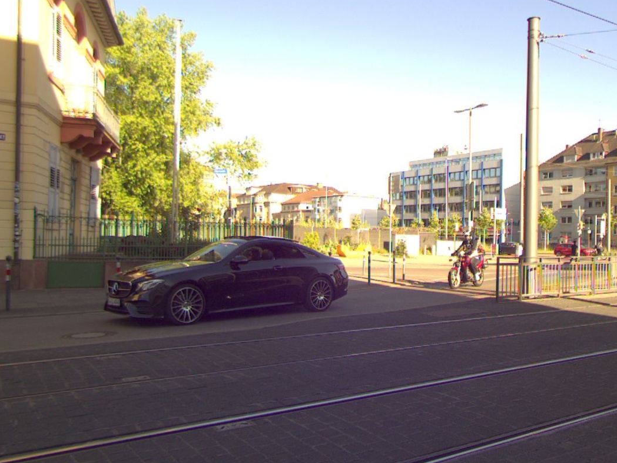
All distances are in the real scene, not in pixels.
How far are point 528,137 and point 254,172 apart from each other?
5108 cm

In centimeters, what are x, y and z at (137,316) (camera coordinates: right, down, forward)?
(-294, 141, 1038)

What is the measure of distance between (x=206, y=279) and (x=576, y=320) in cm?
624

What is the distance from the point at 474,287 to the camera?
15216mm

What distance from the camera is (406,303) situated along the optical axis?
11673 millimetres

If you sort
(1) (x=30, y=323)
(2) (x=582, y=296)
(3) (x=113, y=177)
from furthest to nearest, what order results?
(3) (x=113, y=177) → (2) (x=582, y=296) → (1) (x=30, y=323)

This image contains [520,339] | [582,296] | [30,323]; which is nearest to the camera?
[520,339]

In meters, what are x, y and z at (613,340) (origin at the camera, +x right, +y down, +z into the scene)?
(4.13, 1.43, 7.50)

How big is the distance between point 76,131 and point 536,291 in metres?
13.9

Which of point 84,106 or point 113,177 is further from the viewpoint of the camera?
point 113,177

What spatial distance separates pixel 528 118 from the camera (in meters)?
13.4

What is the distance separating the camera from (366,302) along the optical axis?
12.4m

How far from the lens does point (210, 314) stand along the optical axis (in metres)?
9.99

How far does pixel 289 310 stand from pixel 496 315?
3.82m

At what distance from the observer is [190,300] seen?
9861 mm

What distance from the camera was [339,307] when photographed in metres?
11.4

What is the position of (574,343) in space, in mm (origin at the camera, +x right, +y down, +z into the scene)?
(3451, 1398, 7220)

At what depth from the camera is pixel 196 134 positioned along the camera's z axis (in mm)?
53089

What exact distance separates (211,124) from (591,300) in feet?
183

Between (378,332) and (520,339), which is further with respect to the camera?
(378,332)

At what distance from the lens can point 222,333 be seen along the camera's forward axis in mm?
8114

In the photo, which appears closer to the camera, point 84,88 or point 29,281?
point 29,281

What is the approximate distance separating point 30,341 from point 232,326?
2.61 meters
